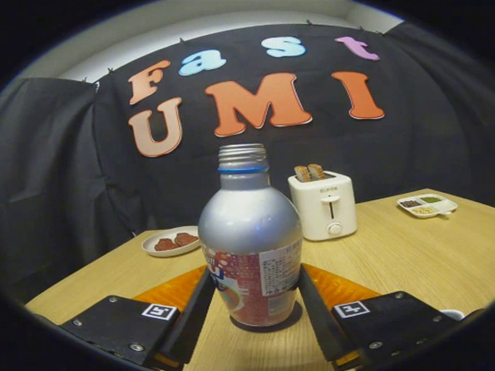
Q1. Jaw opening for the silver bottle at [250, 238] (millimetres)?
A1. 61 millimetres.

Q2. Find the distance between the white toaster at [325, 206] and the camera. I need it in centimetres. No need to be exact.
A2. 43 centimetres.

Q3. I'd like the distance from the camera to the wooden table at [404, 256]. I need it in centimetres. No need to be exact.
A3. 28 centimetres.

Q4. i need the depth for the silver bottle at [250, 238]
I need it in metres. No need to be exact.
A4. 0.10 metres.

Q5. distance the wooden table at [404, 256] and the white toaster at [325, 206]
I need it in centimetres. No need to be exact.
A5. 22 centimetres.

